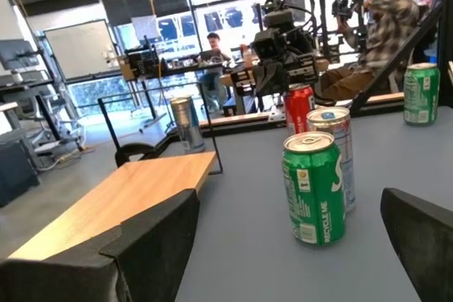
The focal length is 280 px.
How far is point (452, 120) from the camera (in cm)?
61.6
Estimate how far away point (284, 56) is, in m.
0.57
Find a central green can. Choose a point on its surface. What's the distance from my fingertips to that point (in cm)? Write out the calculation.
Where the fingertips would meet: at (289, 202), depth ≈ 11.0 cm
Central green can: at (313, 190), depth ≈ 29.6 cm
Forward = object depth − fingertip depth = 29.6 − 11.0 = 18.6 cm
Right of the fingertips ≈ 4.3 cm
Down from the fingertips ≈ 2.0 cm
Distance = √(forward² + right² + down²) = √(18.6² + 4.3² + 2.0²) = 19.2 cm
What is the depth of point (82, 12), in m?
3.74
